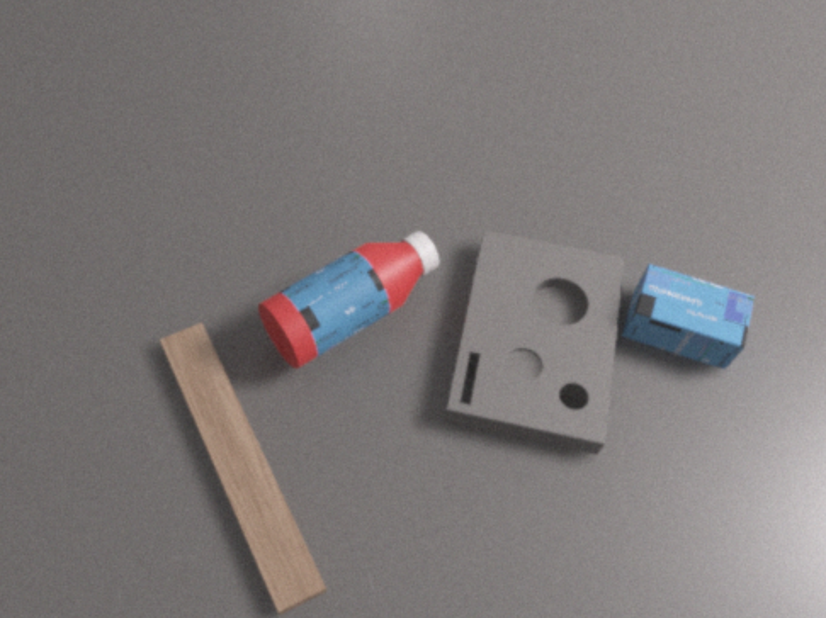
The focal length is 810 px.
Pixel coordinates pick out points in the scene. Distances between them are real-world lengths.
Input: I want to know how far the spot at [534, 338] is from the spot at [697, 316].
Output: 11 cm
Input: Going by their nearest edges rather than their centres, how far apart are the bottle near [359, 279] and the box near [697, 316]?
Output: 14 cm
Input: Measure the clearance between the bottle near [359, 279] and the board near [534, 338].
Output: 3 cm
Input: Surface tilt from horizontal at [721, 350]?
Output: 89°
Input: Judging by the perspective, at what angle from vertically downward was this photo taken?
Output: 32°
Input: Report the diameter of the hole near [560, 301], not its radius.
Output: 4 cm
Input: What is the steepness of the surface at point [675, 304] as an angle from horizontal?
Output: 0°
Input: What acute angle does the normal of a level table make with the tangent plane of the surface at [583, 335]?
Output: 90°
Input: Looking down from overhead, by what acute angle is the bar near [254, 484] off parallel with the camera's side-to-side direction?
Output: 62°
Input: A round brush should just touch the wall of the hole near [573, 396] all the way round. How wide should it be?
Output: 2 cm
